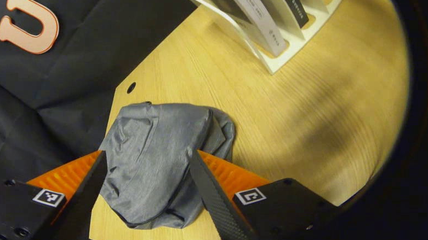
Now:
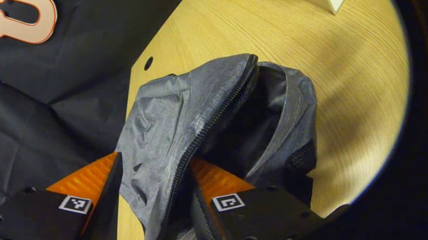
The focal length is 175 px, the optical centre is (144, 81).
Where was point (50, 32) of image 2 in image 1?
[49, 46]
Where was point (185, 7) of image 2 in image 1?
[170, 43]
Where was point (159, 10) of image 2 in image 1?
[148, 41]
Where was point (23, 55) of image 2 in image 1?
[20, 61]
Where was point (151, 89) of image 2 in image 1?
[130, 111]
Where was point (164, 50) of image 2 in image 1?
[146, 79]
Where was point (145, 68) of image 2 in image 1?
[128, 91]
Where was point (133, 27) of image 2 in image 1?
[123, 53]
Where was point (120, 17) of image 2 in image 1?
[113, 44]
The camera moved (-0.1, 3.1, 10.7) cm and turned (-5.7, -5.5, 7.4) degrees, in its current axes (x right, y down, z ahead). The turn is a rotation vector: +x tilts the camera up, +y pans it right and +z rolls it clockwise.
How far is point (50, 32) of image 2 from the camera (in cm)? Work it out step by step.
In image 1: (49, 46)
Lens distortion: too large to triangulate
Depth ~ 63.6 cm
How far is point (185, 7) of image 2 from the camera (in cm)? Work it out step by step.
In image 1: (170, 43)
Lens distortion: too large to triangulate
Depth ~ 52.9 cm
